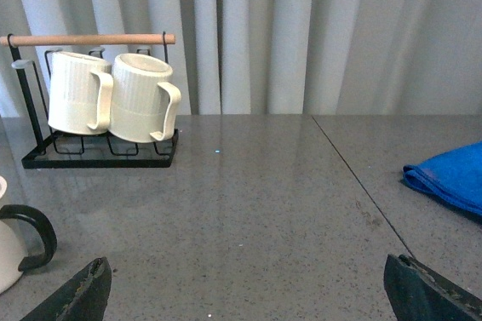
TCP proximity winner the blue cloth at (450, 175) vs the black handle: The black handle.
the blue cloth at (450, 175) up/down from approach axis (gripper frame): Down: 13.2 cm.
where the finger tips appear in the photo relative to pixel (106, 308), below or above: Above.
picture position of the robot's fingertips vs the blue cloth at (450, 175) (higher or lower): Lower.
